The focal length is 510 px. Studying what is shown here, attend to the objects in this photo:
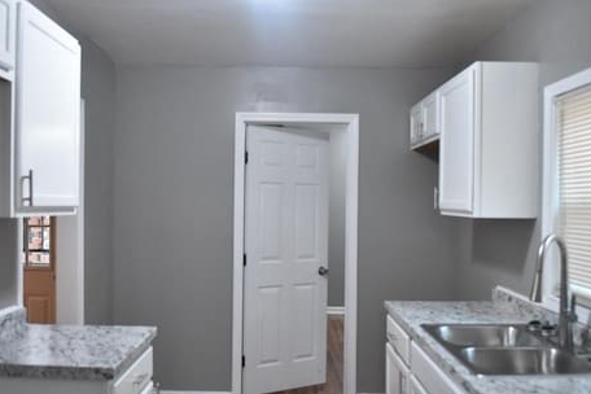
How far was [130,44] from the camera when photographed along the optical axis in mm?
3284

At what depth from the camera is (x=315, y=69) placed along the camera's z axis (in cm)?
383

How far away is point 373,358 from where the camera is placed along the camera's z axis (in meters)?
3.83

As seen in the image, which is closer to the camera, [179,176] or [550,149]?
[550,149]

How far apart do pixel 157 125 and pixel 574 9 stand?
265 cm

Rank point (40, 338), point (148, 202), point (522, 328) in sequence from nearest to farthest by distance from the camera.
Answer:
1. point (40, 338)
2. point (522, 328)
3. point (148, 202)

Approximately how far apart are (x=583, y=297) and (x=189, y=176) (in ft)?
8.39

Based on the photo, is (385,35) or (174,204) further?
(174,204)

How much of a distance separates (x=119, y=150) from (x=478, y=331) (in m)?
2.68

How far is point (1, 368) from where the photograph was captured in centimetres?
168

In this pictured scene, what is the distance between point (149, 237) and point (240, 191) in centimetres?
76

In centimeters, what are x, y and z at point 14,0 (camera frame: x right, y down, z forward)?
(-94, -66, 168)

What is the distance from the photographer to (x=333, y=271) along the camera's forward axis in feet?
22.6

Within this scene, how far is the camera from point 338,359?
5014 mm

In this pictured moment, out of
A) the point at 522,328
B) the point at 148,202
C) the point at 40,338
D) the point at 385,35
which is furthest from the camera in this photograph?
the point at 148,202

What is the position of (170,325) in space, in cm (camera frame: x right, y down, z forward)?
(-93, 96, 372)

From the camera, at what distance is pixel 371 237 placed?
12.6 feet

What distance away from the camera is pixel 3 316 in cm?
206

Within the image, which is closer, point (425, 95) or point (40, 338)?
point (40, 338)

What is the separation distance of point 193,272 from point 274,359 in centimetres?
94

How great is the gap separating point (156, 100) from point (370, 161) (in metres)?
1.65

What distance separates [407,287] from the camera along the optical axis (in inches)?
151

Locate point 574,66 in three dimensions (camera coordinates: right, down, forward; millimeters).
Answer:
(1208, -564, 2348)
